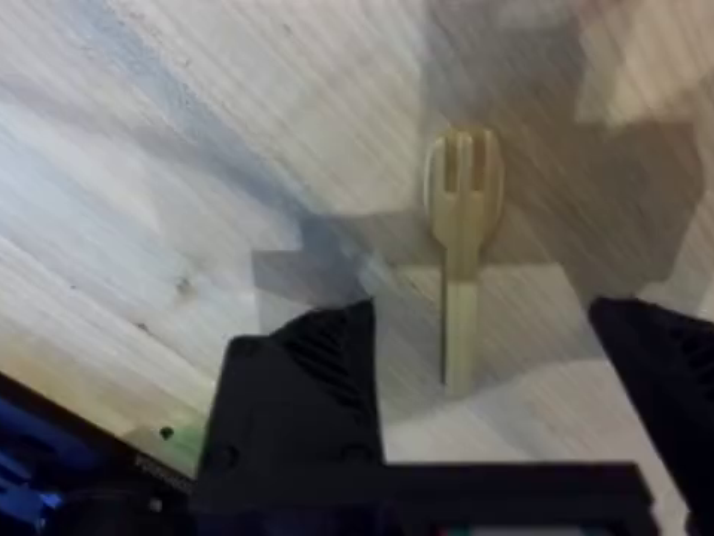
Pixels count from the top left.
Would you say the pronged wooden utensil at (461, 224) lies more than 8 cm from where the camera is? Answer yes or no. Yes.
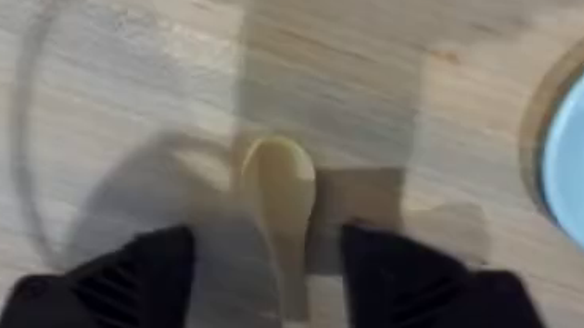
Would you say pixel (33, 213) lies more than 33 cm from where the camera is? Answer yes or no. No.
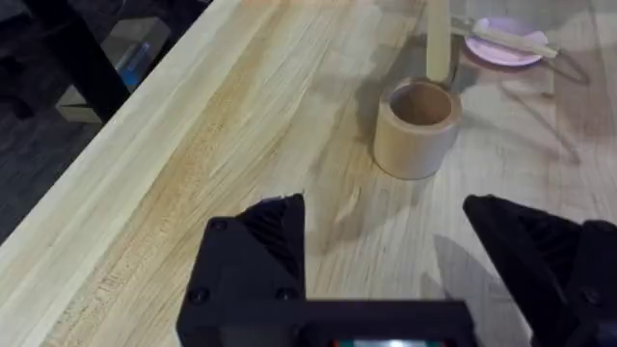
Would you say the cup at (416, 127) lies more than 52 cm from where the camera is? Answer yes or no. No.
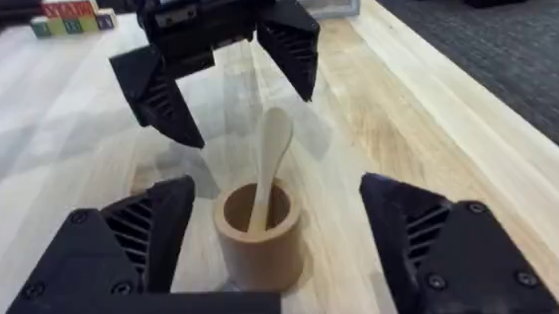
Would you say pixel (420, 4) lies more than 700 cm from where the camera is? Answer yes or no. No.
